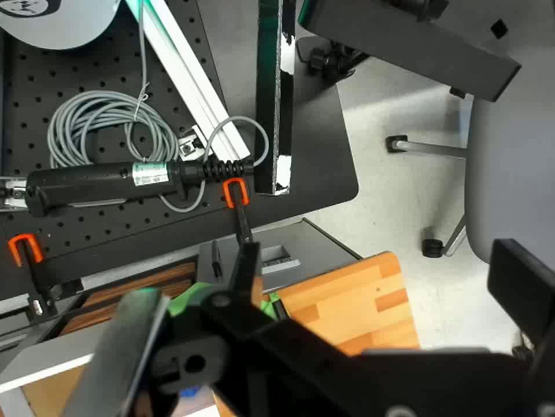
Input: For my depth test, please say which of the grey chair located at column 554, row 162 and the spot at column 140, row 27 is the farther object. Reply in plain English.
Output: The farther one is the grey chair located at column 554, row 162.
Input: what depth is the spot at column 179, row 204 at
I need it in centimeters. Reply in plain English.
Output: The depth is 57.7 cm.
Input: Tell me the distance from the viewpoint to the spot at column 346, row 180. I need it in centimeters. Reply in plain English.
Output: It's roughly 61.7 cm from the lens.
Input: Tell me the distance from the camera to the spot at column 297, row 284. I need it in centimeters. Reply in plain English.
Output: Estimated at 77.3 cm.
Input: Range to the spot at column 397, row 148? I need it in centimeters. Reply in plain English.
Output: Close to 127.7 cm.
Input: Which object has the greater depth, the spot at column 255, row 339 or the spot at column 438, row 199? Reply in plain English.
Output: The spot at column 438, row 199 is more distant.
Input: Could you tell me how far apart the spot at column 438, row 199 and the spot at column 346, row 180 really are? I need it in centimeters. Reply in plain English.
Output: About 88.3 cm, straight-line.
